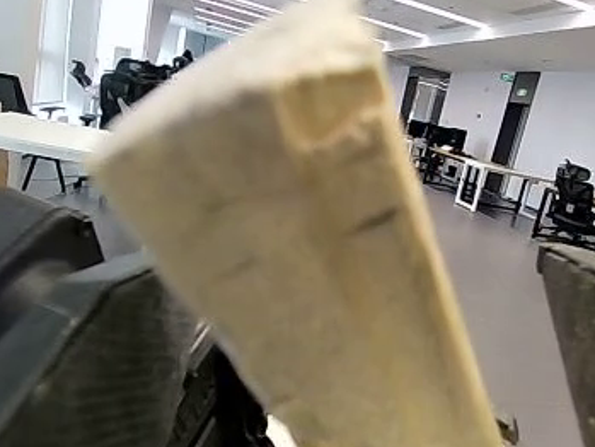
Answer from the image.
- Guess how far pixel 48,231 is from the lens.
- It's 5.5 inches away.
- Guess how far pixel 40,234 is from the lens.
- It's 5.4 inches away.
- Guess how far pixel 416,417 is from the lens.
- It's 3.0 inches away.
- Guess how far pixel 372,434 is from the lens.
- It's 3.1 inches away.
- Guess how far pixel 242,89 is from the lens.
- It's 2.4 inches away.
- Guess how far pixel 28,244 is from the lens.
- It's 5.3 inches away.
